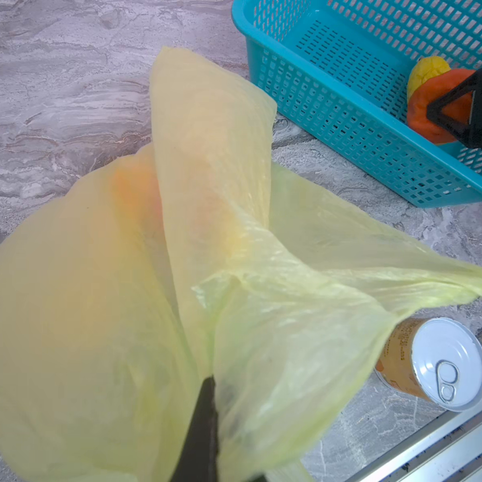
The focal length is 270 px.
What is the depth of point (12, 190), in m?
0.32
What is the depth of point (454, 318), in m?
0.33
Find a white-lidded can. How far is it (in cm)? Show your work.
Pixel: (431, 364)
Opposite edges: (423, 398), (454, 320)
Span in pixels = sqrt((454 - 423)**2 + (398 - 320)**2) = 84 px
Actual span ~ 7.5 cm
Depth = focal length * actual span / span in pixels = 270 * 7.5 / 84 = 24.1 cm
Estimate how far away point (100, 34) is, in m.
0.39
